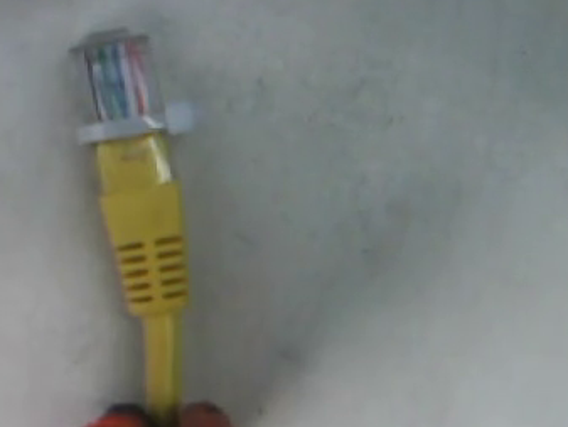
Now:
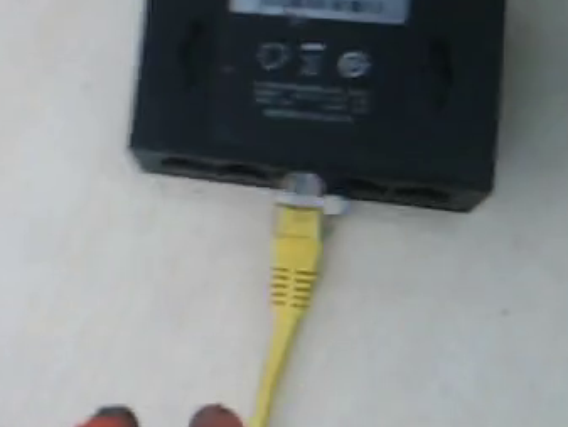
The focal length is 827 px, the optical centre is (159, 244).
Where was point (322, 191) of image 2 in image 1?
moved
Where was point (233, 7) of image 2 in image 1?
out of view
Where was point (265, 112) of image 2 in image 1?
out of view
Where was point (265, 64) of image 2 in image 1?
out of view
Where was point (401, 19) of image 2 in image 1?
out of view
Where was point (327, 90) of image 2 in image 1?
out of view
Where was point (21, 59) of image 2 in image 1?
out of view
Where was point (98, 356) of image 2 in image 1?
out of view
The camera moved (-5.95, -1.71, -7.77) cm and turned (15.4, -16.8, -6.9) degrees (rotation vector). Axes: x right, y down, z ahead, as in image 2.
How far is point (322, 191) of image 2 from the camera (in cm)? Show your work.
Same point in image 1: it moved, so can't triangulate
Estimated depth ≈ 20.0 cm
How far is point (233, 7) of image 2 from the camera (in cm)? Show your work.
Same point in image 1: out of view, so can't triangulate
Estimated depth ≈ 19.2 cm
